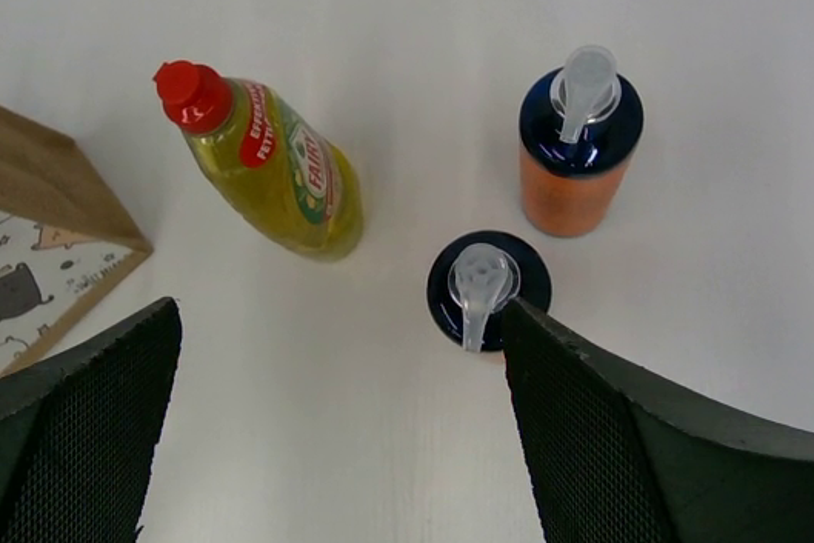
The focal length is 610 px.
> am i left of the red cap at [197, 100]
a. Yes
b. No
b
> Along the gripper's pointing direction, would the red cap at [197, 100] lie beyond a 6.9 cm advance?
a. Yes
b. No
a
> Distance, please: fingertips to the yellow bottle at [290, 182].
a. 39.0 cm
b. 173.3 cm
c. 18.5 cm
d. 82.2 cm
c
